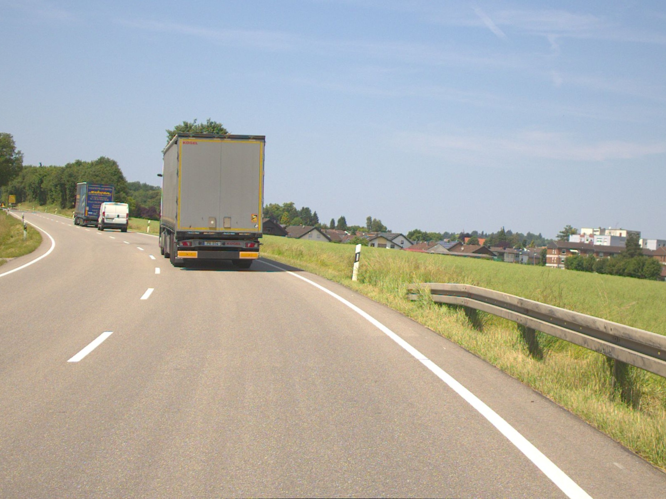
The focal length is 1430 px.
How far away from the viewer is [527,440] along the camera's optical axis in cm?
1010

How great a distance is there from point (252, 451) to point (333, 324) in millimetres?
11804

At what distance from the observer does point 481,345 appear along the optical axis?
17507 mm

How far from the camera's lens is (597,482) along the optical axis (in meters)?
8.46

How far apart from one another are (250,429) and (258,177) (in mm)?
30380

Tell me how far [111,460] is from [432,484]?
2.15 metres

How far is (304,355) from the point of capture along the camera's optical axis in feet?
53.8

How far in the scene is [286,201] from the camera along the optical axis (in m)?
40.6

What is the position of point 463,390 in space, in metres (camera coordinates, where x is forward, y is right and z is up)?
(13.09, 1.20, -1.28)

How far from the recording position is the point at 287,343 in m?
18.1

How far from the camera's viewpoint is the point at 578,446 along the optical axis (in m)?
9.88

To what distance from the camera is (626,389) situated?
12346mm

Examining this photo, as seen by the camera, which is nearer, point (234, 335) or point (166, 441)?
point (166, 441)

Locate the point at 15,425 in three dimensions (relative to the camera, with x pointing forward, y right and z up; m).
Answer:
(10.61, -2.36, -1.30)

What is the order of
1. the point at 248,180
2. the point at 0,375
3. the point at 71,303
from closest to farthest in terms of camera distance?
the point at 0,375 → the point at 71,303 → the point at 248,180

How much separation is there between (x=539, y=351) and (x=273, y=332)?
443cm

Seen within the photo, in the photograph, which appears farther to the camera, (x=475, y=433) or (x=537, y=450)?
(x=475, y=433)

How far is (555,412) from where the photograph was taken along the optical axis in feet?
38.3

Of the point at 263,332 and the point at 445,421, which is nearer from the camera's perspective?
the point at 445,421

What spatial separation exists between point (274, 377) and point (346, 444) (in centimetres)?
422

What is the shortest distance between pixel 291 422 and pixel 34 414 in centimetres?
209

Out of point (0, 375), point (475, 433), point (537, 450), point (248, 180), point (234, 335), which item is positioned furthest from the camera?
point (248, 180)

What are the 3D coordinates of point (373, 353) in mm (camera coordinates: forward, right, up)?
(16710, 474, -1210)
